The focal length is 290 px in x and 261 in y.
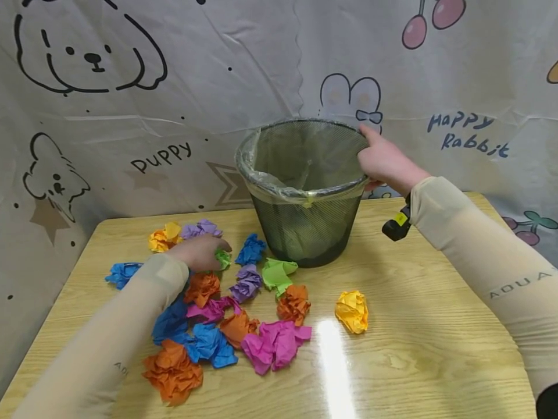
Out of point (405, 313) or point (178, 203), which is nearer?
point (405, 313)

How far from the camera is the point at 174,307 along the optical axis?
1.711 feet

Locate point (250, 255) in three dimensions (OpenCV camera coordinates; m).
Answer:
(-0.060, 0.108, 0.611)

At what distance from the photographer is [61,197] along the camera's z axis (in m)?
0.708

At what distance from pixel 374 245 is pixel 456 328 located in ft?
0.751

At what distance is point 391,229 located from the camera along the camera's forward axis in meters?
0.395

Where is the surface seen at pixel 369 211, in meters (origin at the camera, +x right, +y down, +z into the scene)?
(0.225, 0.006, 0.706)

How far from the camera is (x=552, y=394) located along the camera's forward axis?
232 mm

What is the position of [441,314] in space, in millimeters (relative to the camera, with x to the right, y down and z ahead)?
(301, 216, 520)

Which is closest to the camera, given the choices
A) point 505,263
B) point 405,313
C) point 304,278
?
point 505,263

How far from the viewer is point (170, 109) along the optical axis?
0.547 m

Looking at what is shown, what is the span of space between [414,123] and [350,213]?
0.824ft

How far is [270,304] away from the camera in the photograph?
0.569 meters

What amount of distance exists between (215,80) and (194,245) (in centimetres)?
32.0

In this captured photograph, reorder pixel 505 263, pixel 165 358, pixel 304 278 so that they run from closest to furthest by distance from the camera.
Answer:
pixel 505 263 → pixel 165 358 → pixel 304 278

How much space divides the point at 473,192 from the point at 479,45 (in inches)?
15.70

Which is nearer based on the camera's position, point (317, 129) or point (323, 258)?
point (317, 129)

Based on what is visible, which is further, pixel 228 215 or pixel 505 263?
pixel 228 215

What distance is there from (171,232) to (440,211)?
1.763 feet

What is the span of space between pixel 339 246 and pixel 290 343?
0.248 metres

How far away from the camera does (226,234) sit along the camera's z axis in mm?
710

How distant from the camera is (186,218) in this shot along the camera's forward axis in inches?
26.52

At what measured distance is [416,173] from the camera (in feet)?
1.188
